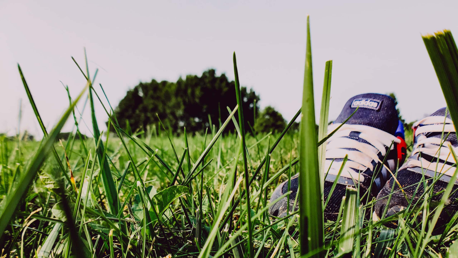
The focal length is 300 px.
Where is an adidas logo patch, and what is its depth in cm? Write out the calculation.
Position in the image: (366, 103)
Edge pixels: (351, 102), (380, 104)
Span in the image = √((380 − 351)² + (104 − 102)²) = 29 px
Real span ≈ 4.1 cm
Distance from the camera = focal length × real span ÷ span in the image = 300 × 4.1 ÷ 29 = 42.4 cm
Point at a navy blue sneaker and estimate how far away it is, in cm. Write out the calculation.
Position in the image: (359, 152)
Edge pixels: (281, 217), (395, 104)
Span in the image = √((395 − 281)² + (217 − 104)²) = 161 px
Real span ≈ 20.5 cm
Distance from the camera = focal length × real span ÷ span in the image = 300 × 20.5 ÷ 161 = 38.2 cm
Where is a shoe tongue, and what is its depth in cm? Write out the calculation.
Position in the image: (371, 112)
Edge pixels: (342, 109), (397, 115)
Span in the image = √((397 − 342)² + (115 − 109)²) = 55 px
Real span ≈ 7.8 cm
Distance from the camera = focal length × real span ÷ span in the image = 300 × 7.8 ÷ 55 = 42.5 cm
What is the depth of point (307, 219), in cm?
13.4
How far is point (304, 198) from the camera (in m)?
0.132
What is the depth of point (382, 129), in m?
0.399
